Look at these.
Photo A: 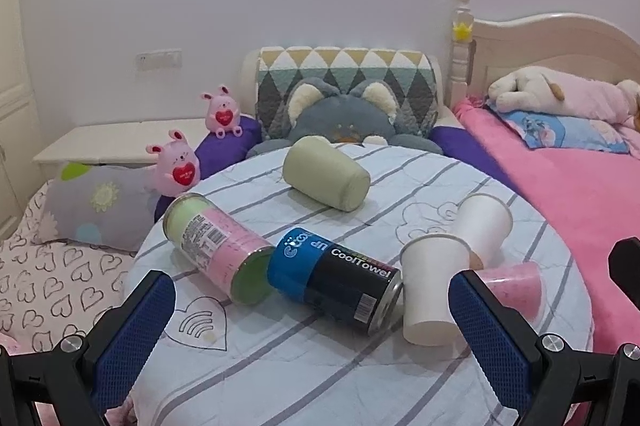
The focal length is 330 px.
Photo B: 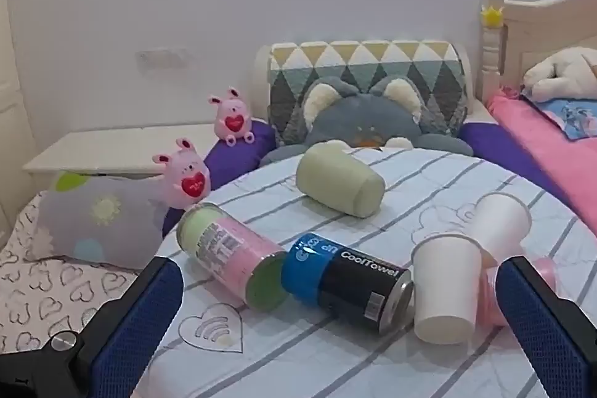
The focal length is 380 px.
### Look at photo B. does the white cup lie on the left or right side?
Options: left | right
right

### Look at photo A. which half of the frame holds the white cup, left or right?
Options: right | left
right

